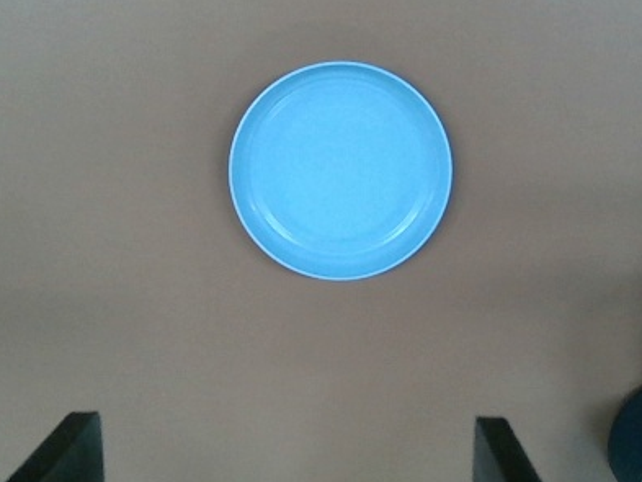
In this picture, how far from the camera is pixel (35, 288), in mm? Approx. 622 millimeters
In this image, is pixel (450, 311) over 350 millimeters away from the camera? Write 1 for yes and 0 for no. 1
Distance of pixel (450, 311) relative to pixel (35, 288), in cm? Approx. 40.5 centimeters
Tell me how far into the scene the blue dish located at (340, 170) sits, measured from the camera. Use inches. Approx. 22.8 inches
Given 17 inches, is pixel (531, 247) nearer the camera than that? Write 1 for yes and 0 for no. 0
